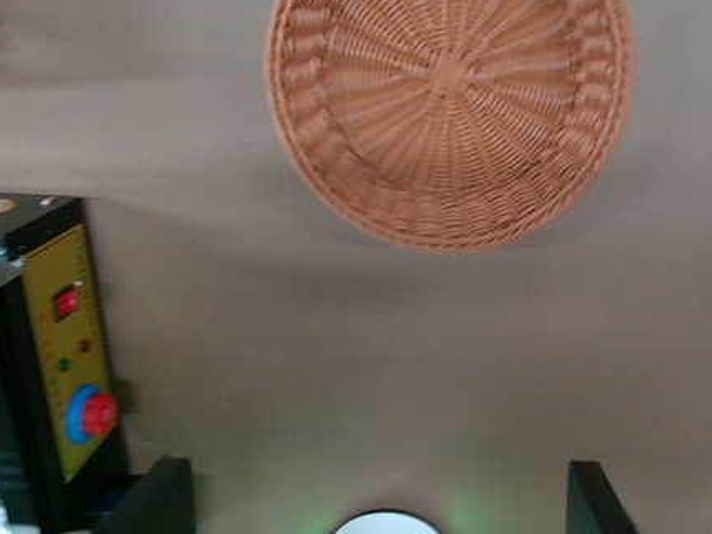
In the tool frame, the basket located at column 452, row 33 is offset from the fingertips by 3.1 centimetres to the right, 18.2 centimetres up and 40.5 centimetres forward.
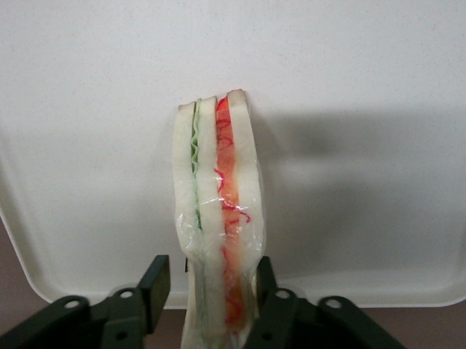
In the tool frame, the tray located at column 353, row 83 is offset from the fingertips by 8.8 centimetres to the right, 10.9 centimetres up and 3.4 centimetres forward.
